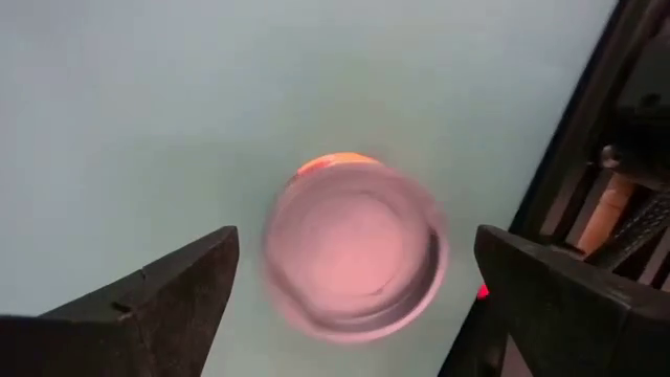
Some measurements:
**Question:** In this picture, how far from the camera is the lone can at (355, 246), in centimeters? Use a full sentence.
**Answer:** In camera coordinates, the lone can at (355, 246) has a depth of 12.9 centimeters.

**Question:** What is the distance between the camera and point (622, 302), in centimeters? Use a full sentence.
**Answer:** From the lens, point (622, 302) is about 6.1 centimeters away.

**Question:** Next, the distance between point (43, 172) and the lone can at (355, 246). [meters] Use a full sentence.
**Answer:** Measured point to point, point (43, 172) and the lone can at (355, 246) are 0.128 meters apart.

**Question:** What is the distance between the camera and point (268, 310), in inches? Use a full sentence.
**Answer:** Measured from the camera, point (268, 310) is 6.1 inches away.

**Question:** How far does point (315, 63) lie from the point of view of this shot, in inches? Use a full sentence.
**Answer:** Point (315, 63) appears at a camera distance of 5.0 inches.

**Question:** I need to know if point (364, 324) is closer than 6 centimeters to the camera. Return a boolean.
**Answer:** false

